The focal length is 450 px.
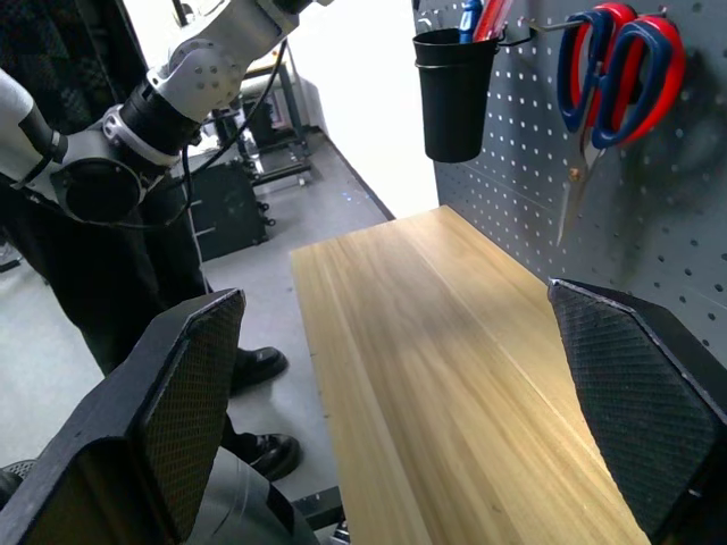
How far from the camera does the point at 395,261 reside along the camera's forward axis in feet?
2.12

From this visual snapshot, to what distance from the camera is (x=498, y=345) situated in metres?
0.44

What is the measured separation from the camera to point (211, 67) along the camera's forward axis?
342 millimetres

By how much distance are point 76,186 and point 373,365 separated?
0.31 meters

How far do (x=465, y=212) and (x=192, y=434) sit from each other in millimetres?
702

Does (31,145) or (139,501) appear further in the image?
(31,145)

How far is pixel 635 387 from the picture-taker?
7.2cm

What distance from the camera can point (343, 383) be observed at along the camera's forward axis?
17.40 inches

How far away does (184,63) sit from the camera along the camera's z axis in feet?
1.10

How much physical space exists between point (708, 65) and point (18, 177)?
477mm

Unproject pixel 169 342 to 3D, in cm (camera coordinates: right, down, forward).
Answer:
(-3.0, 1.1, 7.0)

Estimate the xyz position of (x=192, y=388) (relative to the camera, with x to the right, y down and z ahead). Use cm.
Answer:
(-2.6, 1.9, 7.1)

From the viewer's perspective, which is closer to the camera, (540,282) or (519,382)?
(519,382)

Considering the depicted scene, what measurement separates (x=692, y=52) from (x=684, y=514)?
287mm

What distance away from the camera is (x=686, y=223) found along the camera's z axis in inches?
11.71

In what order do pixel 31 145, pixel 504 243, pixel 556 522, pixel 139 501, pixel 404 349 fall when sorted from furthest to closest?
pixel 504 243 > pixel 404 349 > pixel 31 145 > pixel 556 522 > pixel 139 501

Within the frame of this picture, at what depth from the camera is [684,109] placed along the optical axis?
27.3 centimetres

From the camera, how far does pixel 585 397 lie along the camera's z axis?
0.09 meters

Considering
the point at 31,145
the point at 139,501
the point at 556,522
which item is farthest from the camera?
the point at 31,145

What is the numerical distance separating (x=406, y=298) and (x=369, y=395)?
0.16m

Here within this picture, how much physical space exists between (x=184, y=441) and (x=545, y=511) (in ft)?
0.98

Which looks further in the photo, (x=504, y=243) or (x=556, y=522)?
(x=504, y=243)

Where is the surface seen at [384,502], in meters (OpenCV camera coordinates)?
(0.019, 0.167, 0.322)
